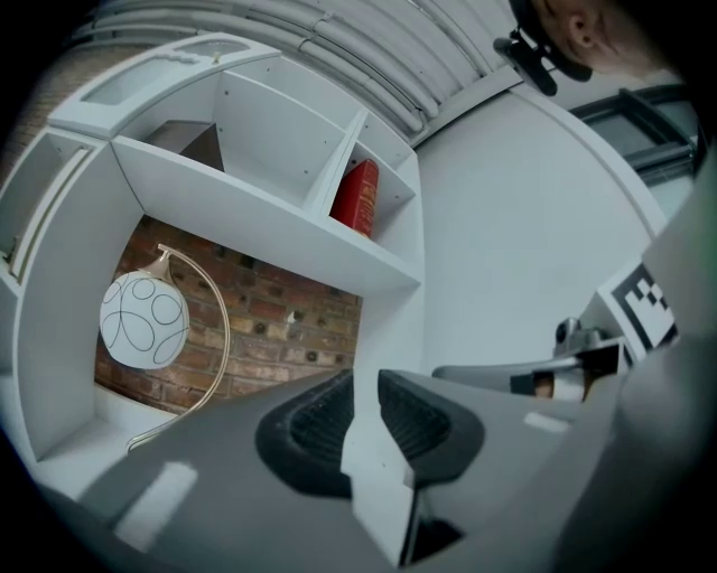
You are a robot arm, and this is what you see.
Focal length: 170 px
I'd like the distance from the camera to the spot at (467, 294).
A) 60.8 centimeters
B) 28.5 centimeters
A) 60.8 centimeters
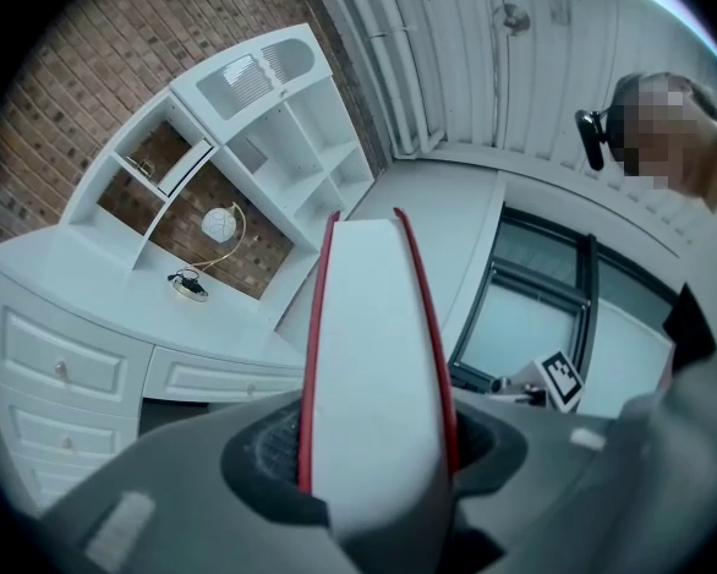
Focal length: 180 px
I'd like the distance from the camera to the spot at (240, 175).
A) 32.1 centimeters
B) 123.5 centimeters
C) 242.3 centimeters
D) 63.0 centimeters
D) 63.0 centimeters
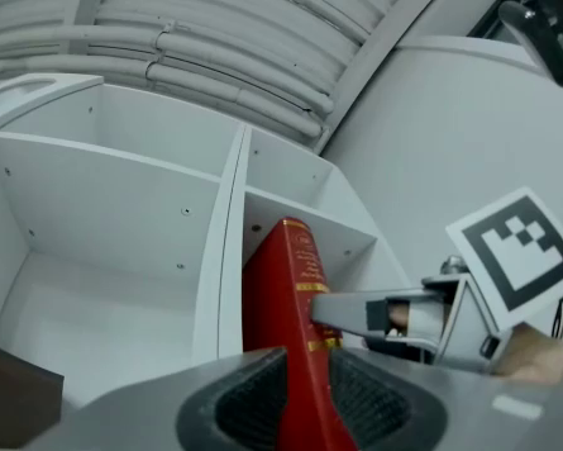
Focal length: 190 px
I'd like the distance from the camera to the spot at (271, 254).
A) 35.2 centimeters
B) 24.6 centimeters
B) 24.6 centimeters
